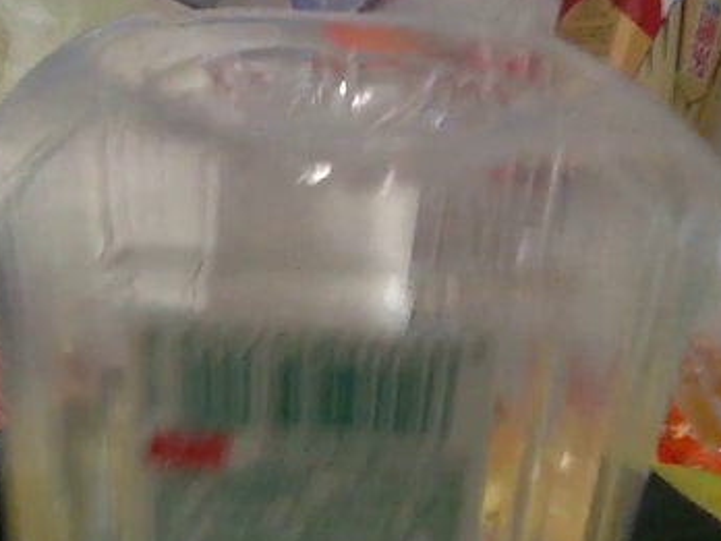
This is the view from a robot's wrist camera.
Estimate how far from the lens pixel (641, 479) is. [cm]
~9.1 cm
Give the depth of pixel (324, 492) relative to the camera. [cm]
~8.1 cm
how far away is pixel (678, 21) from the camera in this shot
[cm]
~33.5 cm
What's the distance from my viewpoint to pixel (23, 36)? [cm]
~42.3 cm
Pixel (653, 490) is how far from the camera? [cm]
~9.0 cm
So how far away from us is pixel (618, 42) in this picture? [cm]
~33.8 cm
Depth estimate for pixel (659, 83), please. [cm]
~33.6 cm
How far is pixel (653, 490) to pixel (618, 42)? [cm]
~28.3 cm
